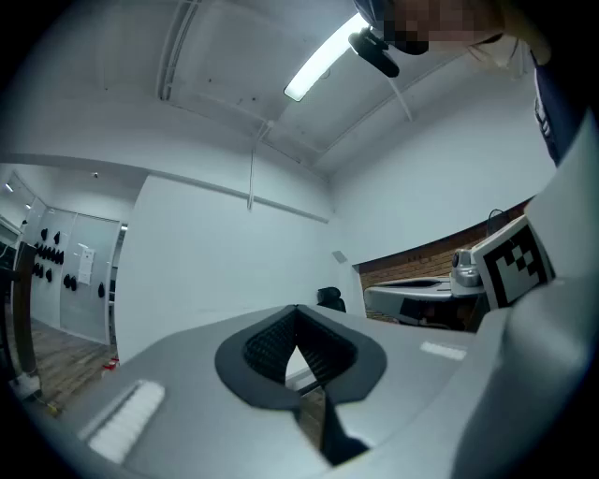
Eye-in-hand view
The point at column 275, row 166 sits 1.839m from the camera.
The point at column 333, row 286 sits 1.744m from the camera.
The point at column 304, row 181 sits 2.145m from the camera.
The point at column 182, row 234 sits 0.943m from the camera.
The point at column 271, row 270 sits 1.350m from the camera.
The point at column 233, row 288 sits 1.069m from the camera.
